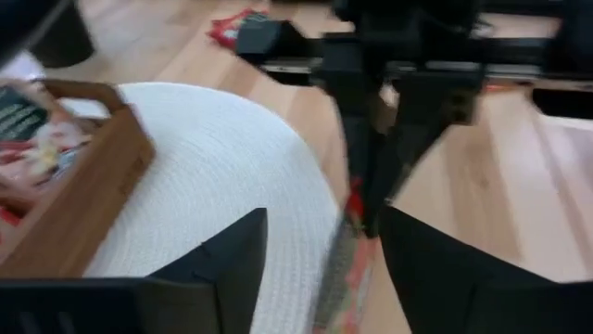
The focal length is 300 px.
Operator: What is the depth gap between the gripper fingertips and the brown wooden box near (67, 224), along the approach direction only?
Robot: 5.2 cm
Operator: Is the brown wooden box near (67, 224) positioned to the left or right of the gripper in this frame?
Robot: left
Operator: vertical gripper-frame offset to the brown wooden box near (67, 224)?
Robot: 3.2 cm down
